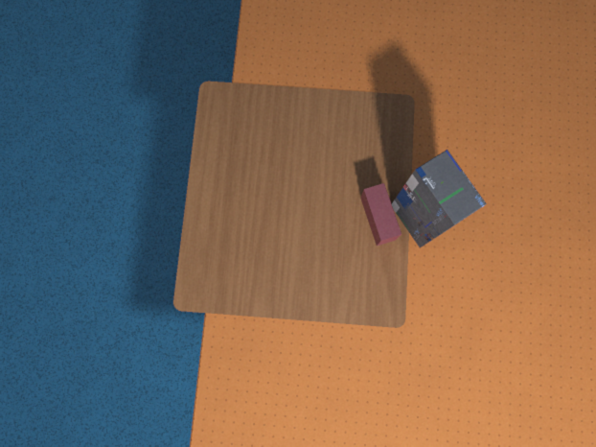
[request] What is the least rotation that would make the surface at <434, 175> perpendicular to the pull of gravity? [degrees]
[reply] 0°
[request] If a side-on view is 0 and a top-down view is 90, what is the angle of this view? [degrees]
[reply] 80°
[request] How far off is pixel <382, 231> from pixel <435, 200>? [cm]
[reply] 12.8 cm
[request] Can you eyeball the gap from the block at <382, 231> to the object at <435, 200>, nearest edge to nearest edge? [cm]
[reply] 0.8 cm
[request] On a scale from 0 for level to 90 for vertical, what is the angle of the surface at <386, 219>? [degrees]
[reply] 0°
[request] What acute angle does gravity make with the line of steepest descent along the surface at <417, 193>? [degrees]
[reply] 0°
